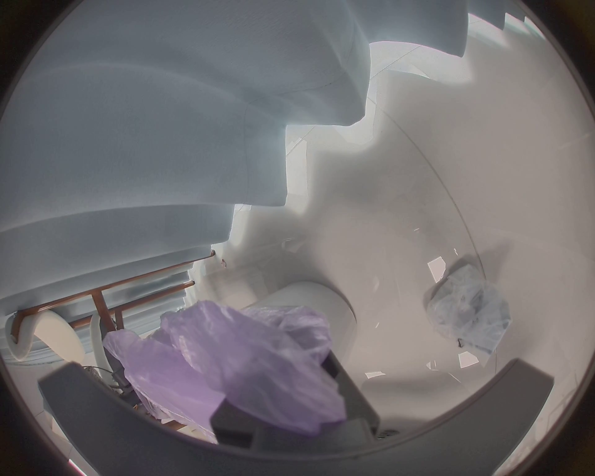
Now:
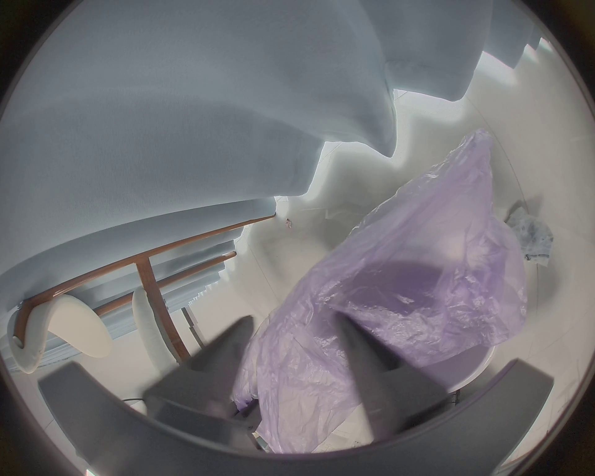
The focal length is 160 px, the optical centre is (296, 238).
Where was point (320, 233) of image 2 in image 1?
[245, 278]
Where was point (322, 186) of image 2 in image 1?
[242, 233]
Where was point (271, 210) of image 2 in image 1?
[205, 253]
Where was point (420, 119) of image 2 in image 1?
[327, 160]
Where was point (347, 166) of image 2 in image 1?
[259, 216]
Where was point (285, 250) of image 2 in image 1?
[224, 288]
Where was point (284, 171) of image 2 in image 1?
[186, 230]
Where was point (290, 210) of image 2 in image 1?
[223, 252]
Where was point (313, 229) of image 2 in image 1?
[240, 273]
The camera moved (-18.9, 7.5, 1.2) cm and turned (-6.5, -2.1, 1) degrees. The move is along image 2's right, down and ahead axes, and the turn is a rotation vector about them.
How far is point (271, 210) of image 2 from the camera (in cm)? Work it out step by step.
Same point in image 1: (205, 253)
Lens distortion: too large to triangulate
Depth ≈ 43.9 cm
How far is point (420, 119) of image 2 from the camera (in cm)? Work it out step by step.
Same point in image 1: (327, 160)
Lens distortion: too large to triangulate
Depth ≈ 22.1 cm
